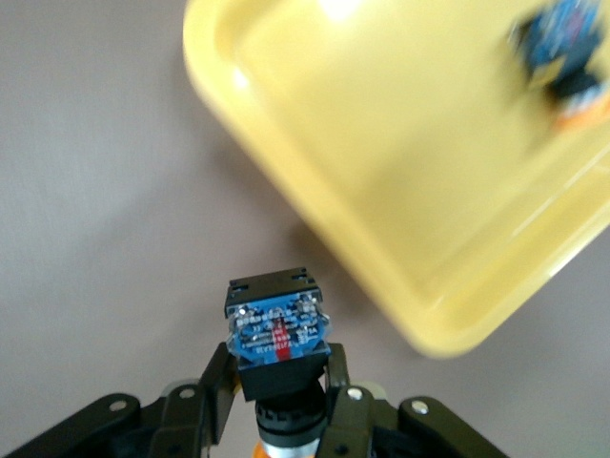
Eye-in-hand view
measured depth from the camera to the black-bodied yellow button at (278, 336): 0.133m
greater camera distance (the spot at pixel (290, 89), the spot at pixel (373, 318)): The spot at pixel (373, 318)
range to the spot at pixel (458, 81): 0.239m
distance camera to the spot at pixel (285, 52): 0.213m
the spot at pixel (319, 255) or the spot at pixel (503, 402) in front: The spot at pixel (319, 255)
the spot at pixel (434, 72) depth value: 0.235m
